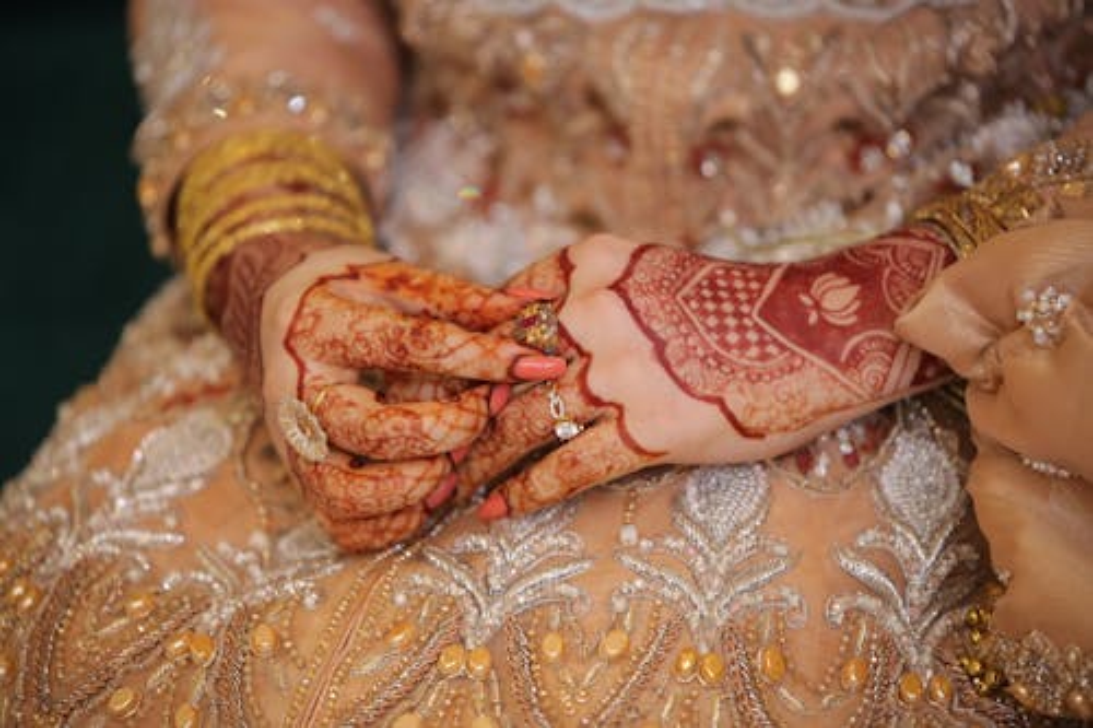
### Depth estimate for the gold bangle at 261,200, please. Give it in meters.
The gold bangle at 261,200 sits about 0.556 meters away.

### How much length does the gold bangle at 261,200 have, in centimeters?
close to 6.3 centimeters

